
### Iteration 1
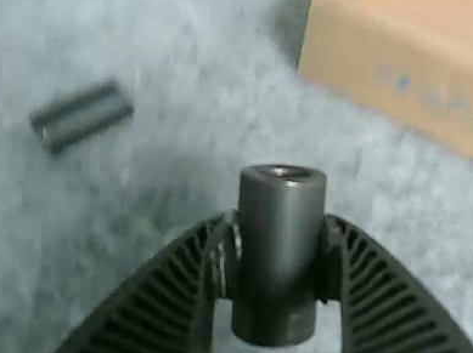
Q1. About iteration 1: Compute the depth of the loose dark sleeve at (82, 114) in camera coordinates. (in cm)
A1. around 20.4 cm


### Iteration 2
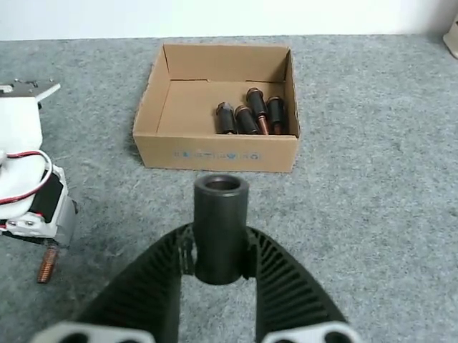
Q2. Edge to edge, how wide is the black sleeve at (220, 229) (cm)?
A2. around 1.8 cm

